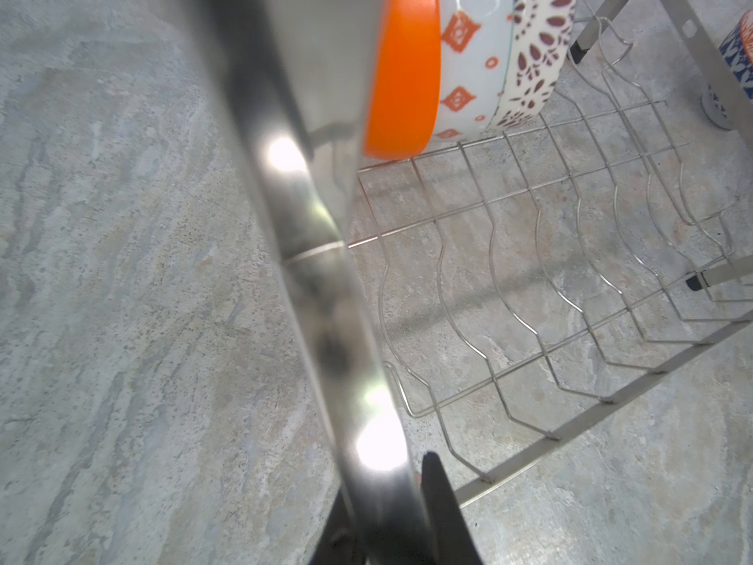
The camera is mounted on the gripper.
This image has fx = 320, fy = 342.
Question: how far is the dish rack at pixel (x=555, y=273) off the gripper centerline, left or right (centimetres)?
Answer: right by 13 cm

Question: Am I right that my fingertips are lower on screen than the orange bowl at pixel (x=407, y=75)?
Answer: yes

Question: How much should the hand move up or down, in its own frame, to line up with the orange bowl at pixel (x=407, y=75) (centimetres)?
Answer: up by 10 cm

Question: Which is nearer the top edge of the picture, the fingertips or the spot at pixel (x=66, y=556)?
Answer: the fingertips

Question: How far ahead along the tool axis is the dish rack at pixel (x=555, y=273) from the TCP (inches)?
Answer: 6 in

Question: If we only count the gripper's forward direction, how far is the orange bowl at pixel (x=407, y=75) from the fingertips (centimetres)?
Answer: 7 cm

